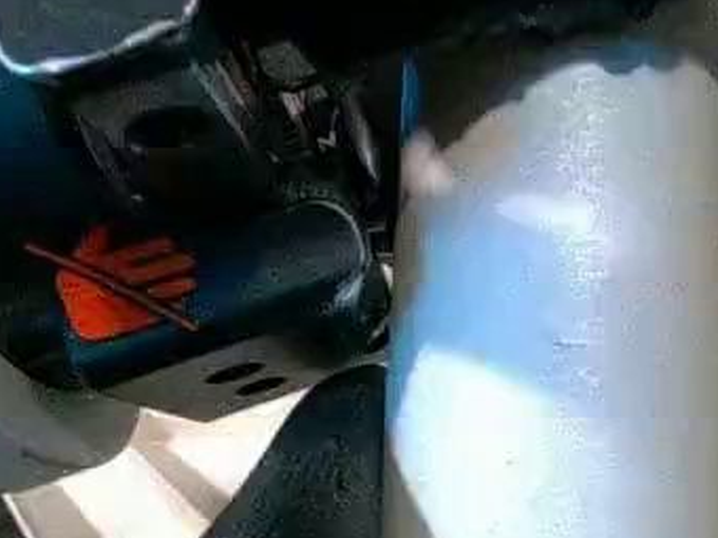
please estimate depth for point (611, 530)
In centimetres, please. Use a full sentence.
Point (611, 530) lies at roughly 7.6 cm from the camera.
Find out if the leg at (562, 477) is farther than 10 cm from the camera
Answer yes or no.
no
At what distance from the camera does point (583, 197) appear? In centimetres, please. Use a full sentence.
From where the picture was taken, point (583, 197) is about 8.6 cm away.
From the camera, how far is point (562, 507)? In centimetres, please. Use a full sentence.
Measured from the camera, point (562, 507) is 7.7 cm away.
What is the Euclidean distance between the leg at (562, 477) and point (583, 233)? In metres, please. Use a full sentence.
Going straight from the leg at (562, 477) to point (583, 233) covers 0.025 m.
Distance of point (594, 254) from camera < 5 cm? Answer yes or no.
no
